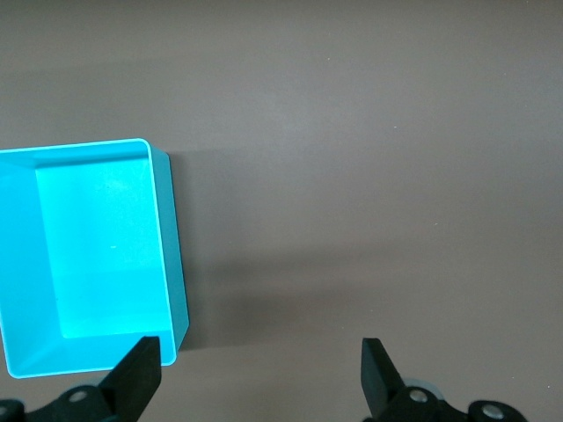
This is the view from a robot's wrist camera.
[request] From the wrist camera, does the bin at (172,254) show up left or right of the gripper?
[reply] Left.
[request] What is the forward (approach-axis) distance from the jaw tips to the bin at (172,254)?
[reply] 24.6 centimetres.
